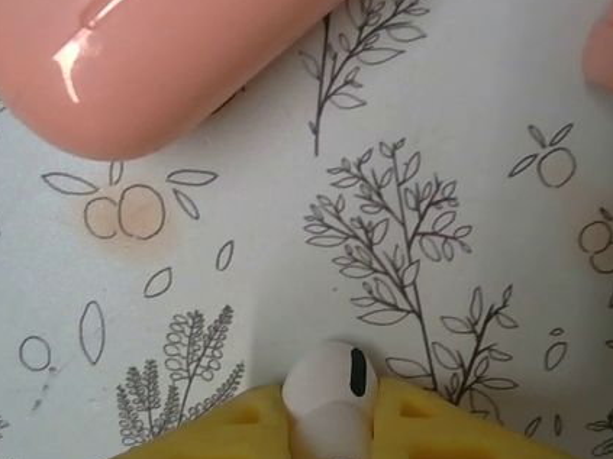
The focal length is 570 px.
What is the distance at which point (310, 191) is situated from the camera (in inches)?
3.42

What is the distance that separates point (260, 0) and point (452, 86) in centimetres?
3.3

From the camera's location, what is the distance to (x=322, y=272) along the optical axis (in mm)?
90

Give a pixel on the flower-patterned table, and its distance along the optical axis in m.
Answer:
(432,229), 0.087 m

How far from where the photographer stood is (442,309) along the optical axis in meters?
0.091

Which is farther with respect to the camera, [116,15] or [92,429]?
[92,429]

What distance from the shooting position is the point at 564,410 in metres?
0.094

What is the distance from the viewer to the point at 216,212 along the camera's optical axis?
0.089 meters

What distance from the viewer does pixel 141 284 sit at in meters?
0.093

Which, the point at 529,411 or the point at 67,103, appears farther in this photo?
the point at 529,411

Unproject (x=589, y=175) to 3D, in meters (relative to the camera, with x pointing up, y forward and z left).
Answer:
(0.008, 0.083, -0.042)

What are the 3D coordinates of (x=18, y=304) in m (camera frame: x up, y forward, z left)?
(-0.012, 0.096, 0.048)

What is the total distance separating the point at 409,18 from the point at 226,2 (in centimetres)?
3.0

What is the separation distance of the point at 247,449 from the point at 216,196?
37mm

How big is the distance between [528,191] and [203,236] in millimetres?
51

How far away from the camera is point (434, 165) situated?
84 millimetres

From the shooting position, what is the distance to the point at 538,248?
87mm
